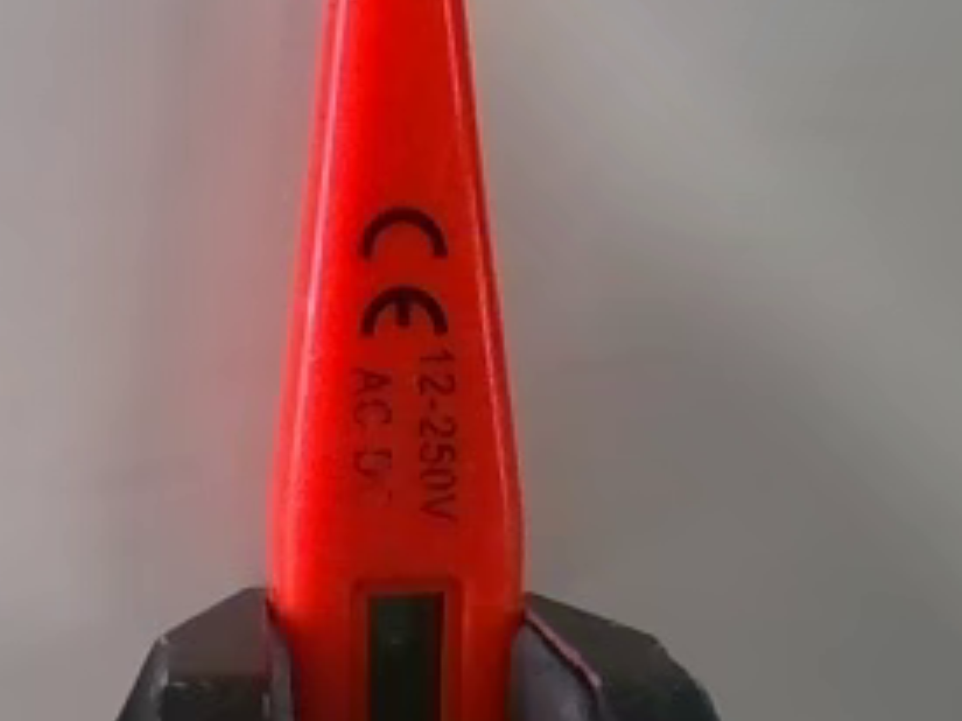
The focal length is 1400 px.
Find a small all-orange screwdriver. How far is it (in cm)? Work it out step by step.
Pixel: (393, 425)
Endpoints: (271, 516), (519, 516)
Size in the image = 519 − 271 = 248 px
Real size ≈ 1.6 cm
Distance from the camera = focal length × real size ÷ size in the image = 1400 × 1.6 ÷ 248 = 9.0 cm
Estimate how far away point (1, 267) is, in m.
0.096
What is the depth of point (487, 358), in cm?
8.6
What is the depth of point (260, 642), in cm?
8.6
